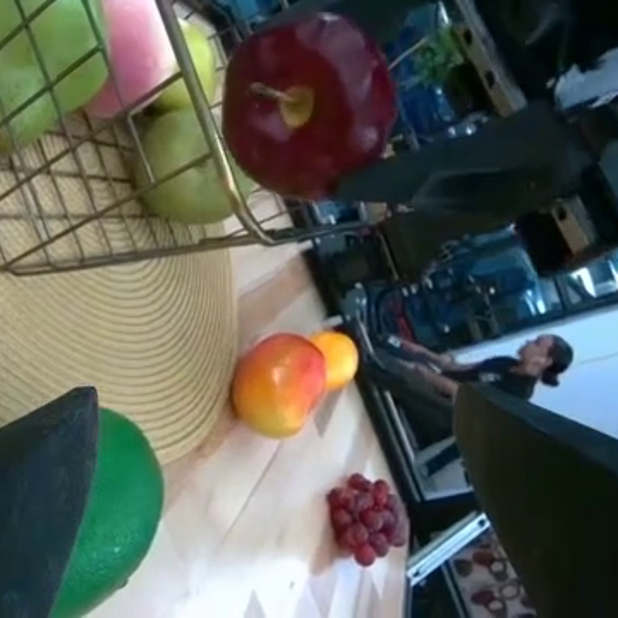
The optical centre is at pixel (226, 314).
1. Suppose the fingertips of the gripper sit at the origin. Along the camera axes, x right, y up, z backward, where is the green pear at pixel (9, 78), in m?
-0.100, 0.117, -0.120
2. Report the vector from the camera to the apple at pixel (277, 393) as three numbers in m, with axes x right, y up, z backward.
0.035, -0.055, -0.389
